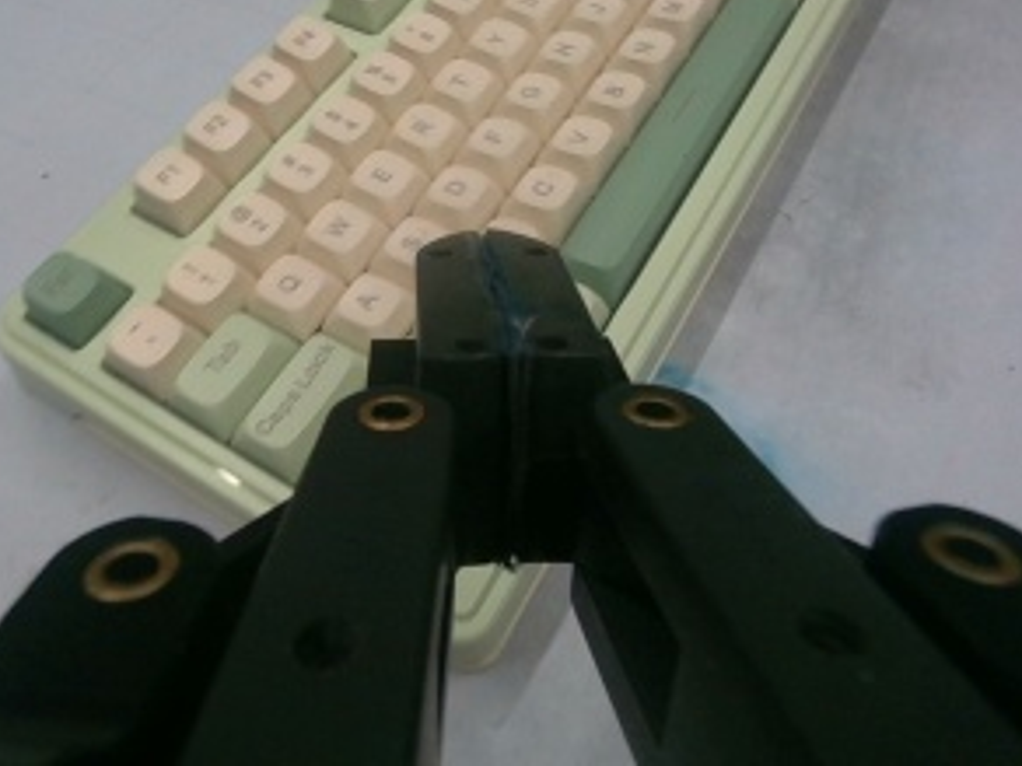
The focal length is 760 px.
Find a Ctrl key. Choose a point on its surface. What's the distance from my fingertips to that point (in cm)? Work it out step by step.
Where the fingertips would meet: at (475, 314), depth ~ 10.8 cm
Ctrl key: at (78, 295), depth ~ 17.5 cm
Ahead = object depth - fingertip depth = 17.5 - 10.8 = 6.7 cm
Right of the fingertips ~ -8.8 cm
Down from the fingertips ~ -0.7 cm
Straight-line distance = sqrt(ahead**2 + right**2 + down**2) = sqrt(6.7**2 + (-8.8)**2 + (-0.7)**2) = 11.1 cm
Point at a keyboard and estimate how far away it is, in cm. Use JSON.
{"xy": [537, 82], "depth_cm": 20.1}
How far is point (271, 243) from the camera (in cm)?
18.1
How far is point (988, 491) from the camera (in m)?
0.160
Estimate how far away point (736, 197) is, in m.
0.188
